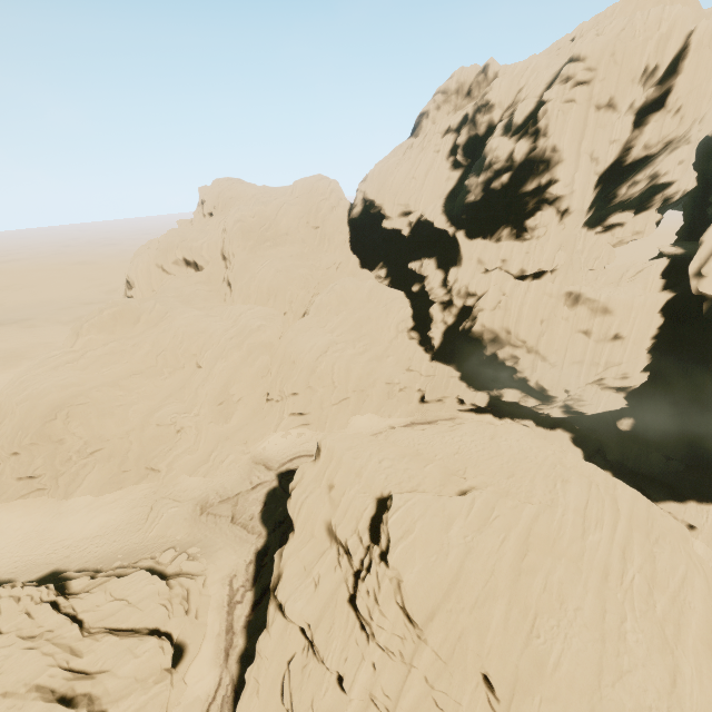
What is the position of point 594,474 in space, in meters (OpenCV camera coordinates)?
(17.99, 8.93, 26.84)

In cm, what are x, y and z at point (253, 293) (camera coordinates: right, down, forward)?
(-1436, -877, 4969)

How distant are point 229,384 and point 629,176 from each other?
47.6 metres

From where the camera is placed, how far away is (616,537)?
71.1 feet

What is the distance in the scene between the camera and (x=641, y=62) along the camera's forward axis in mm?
29844

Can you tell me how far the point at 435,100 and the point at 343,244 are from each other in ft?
80.8

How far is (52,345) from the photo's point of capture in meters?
64.5

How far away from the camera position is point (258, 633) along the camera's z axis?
79.9ft

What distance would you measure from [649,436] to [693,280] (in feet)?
52.1

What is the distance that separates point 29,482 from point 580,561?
151 ft

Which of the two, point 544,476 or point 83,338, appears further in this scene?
point 83,338

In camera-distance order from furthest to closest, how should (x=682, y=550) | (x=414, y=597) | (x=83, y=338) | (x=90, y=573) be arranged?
(x=83, y=338)
(x=90, y=573)
(x=682, y=550)
(x=414, y=597)

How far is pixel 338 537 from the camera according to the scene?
20516 millimetres

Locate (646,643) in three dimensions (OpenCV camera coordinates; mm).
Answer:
(13867, 13708, 16969)

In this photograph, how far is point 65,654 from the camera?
1528 cm

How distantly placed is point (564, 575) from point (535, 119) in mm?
38695

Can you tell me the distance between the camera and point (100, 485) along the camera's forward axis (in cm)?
3544

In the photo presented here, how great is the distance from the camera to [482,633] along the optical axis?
1598 cm

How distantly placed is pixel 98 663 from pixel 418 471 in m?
17.9

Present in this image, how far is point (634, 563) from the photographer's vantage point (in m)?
20.8

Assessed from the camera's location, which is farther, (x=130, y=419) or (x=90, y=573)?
(x=130, y=419)

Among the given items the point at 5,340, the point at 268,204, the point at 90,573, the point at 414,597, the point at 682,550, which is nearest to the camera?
the point at 414,597
